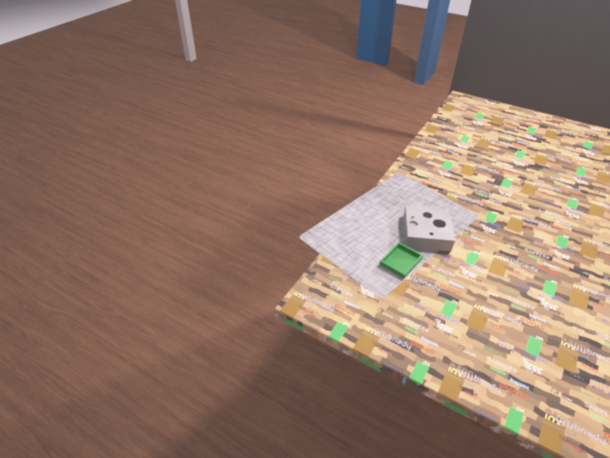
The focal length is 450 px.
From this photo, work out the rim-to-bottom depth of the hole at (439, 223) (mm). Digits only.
23
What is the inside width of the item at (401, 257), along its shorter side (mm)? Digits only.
56
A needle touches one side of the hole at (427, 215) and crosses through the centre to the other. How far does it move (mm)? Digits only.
23
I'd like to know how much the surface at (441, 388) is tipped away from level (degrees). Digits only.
1
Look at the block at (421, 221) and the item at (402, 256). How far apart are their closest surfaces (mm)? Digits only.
8
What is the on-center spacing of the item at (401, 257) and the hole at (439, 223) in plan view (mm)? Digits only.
136
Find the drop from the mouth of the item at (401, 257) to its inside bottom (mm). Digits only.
10
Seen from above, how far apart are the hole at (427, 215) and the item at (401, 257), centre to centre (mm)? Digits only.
144
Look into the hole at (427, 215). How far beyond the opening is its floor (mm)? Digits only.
13
